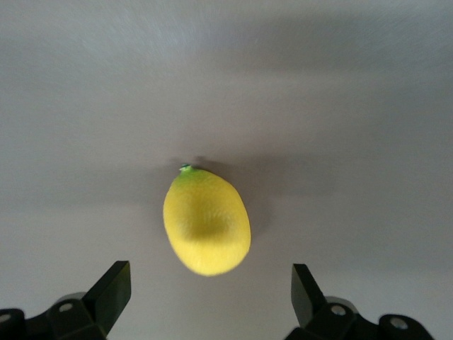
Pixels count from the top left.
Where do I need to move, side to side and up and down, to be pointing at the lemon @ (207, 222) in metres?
left: 0.005, up: 0.023
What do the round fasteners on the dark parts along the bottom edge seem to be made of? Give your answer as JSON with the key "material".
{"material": "metal"}
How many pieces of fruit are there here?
There is one piece of fruit.
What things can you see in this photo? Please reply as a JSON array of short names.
["yellow lemon", "two black gripper fingers", "plain grey surface"]
